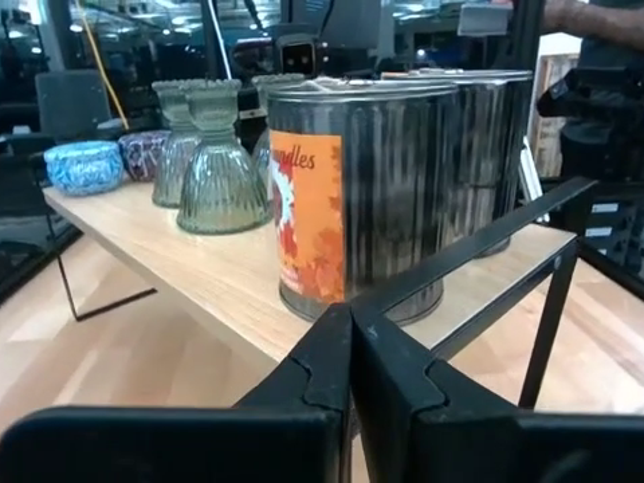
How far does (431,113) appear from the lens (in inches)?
5.86

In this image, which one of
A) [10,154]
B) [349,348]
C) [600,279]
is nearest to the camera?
[349,348]

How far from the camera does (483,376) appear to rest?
0.361 m

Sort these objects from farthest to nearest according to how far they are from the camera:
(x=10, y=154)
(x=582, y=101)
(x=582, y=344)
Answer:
(x=10, y=154) > (x=582, y=101) > (x=582, y=344)

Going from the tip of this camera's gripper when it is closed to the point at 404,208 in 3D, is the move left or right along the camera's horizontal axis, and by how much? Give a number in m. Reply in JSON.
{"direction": "right", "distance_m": 0.023}

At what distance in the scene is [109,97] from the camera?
3.174 m

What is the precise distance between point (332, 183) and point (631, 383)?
0.340 meters

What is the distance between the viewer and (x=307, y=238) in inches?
6.48

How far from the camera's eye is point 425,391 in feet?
0.208

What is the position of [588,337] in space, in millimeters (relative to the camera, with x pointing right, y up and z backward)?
(246, -89, -407)

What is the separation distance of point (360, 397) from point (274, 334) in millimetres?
90

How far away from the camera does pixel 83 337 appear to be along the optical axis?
0.429 meters

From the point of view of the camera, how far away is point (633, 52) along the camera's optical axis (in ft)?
2.765

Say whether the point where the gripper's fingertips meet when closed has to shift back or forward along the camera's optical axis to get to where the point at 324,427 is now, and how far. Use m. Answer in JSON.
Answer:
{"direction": "back", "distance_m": 0.075}

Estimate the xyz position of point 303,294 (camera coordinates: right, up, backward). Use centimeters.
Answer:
(-0.8, -2.2, -17.7)

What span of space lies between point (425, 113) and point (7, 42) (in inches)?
168.26

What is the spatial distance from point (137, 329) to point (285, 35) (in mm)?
397

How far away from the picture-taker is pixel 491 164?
8.46 inches

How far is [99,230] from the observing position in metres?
0.293

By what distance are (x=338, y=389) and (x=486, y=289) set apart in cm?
15.7

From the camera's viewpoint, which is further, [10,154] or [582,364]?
[10,154]

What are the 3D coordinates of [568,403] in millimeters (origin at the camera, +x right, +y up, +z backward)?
(186, -122, -331)

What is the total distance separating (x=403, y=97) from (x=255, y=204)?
161 mm

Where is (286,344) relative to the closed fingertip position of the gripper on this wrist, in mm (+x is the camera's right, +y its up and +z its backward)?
(-20, -19, -57)

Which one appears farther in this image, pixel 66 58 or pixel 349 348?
pixel 66 58

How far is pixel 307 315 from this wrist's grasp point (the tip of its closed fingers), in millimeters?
71
